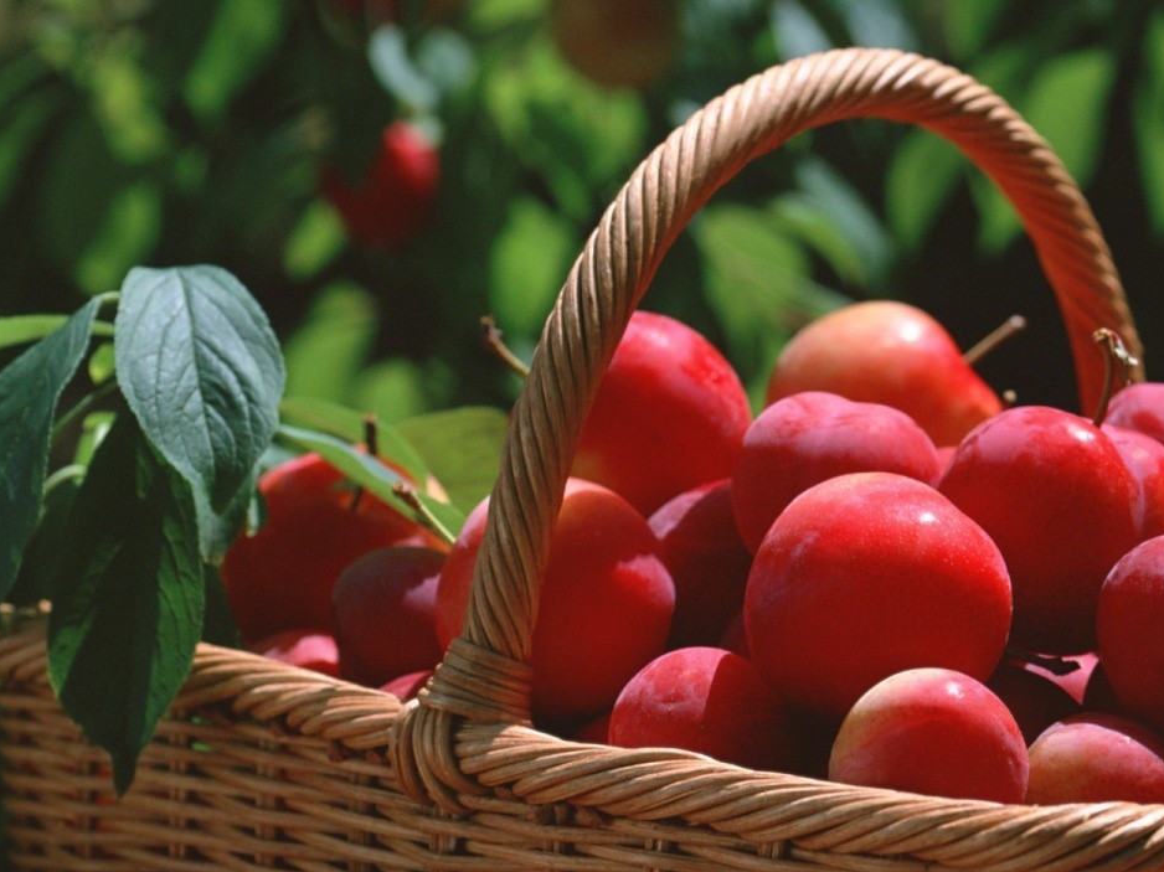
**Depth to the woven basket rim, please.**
21.1 in

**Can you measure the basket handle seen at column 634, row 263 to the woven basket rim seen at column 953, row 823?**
5.4 in

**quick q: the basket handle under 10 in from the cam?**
no

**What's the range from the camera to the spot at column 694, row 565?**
25.9 in

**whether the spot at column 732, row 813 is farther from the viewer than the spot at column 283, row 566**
no

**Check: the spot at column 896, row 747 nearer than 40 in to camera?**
yes

